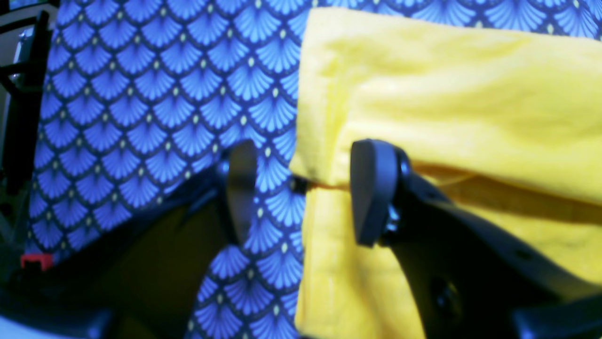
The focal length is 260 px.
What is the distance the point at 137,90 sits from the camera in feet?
0.624

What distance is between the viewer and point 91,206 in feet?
0.631

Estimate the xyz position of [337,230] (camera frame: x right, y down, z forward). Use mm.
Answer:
(18, 32, 142)

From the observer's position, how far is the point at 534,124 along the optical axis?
119mm

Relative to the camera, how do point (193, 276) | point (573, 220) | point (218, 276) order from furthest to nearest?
point (218, 276), point (573, 220), point (193, 276)

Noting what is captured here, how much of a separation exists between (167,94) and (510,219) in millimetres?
230

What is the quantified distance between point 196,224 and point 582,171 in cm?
16.3

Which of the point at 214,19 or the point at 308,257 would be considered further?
the point at 214,19

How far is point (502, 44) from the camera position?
12.4 cm

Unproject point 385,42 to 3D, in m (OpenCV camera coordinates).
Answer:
(0.041, -0.067, 0.131)

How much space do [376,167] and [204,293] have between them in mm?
151

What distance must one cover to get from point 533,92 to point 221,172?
0.473 feet

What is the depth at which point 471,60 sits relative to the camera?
0.126 metres

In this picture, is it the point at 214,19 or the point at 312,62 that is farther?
the point at 214,19

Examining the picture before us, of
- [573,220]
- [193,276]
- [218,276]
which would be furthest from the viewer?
[218,276]

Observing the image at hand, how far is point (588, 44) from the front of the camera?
0.119 m

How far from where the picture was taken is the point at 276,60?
6.72 inches

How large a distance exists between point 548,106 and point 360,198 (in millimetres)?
104

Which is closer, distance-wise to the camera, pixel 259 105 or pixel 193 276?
pixel 193 276

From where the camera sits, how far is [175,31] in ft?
0.611

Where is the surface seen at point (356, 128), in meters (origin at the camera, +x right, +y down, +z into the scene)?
(0.027, -0.024, 0.139)

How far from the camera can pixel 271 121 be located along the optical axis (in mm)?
169

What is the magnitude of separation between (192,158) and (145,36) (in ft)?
0.336
